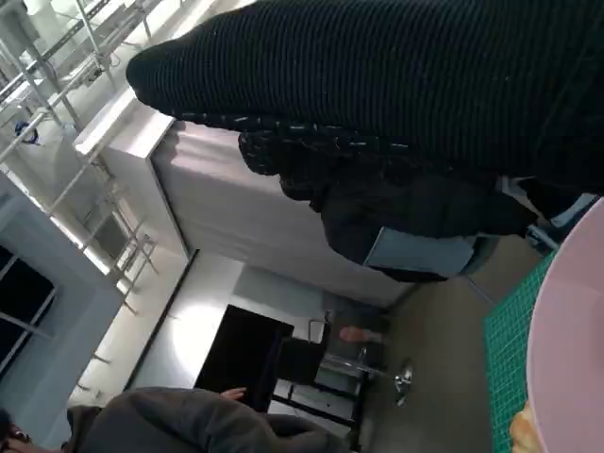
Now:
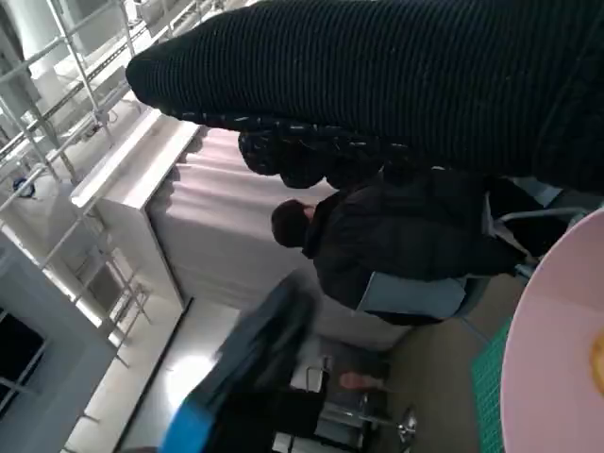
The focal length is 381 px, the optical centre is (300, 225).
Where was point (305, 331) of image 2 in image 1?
moved
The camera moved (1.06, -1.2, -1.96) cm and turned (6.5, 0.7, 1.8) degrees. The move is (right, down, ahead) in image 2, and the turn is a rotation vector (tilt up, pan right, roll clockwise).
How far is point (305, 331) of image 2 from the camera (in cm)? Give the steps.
Same point in image 1: it moved, so can't triangulate
Depth by eye: about 24.3 cm
